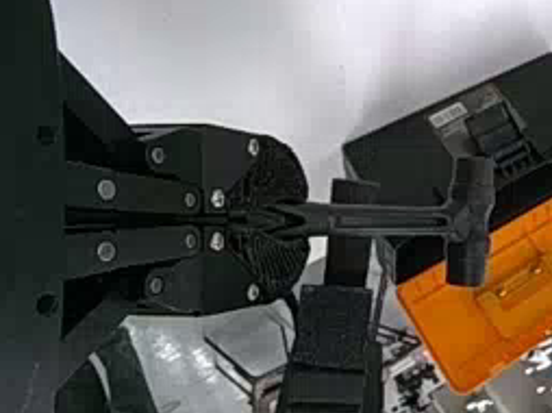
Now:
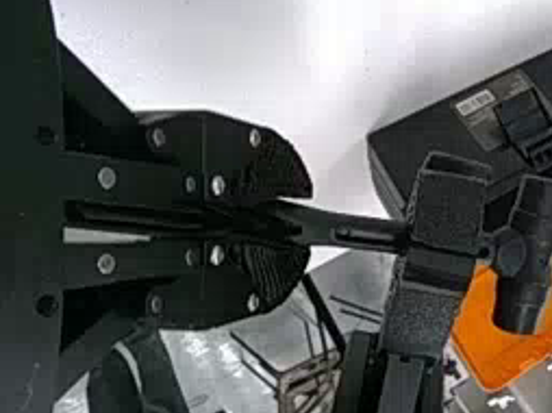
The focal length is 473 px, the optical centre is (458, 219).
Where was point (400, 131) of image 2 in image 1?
[375, 142]
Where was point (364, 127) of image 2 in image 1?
[339, 137]
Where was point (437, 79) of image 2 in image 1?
[411, 92]
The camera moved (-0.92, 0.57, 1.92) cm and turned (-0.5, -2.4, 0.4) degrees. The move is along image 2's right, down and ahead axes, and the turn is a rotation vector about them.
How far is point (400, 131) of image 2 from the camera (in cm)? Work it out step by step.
Same point in image 1: (375, 142)
Lens distortion: small
Without the rotation = (375, 142) rotated by (0.5, 2.4, -0.4) degrees = (395, 139)
Disparity in y = 139 - 131 = 8 px, too small to triangulate
Depth ≈ 55.2 cm
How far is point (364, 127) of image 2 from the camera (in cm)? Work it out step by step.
Same point in image 1: (339, 137)
Lens distortion: small
Without the rotation = (339, 137) rotated by (0.5, 2.4, -0.4) degrees = (359, 134)
Disparity in y = 134 - 127 = 7 px, too small to triangulate
Depth ≈ 53.2 cm
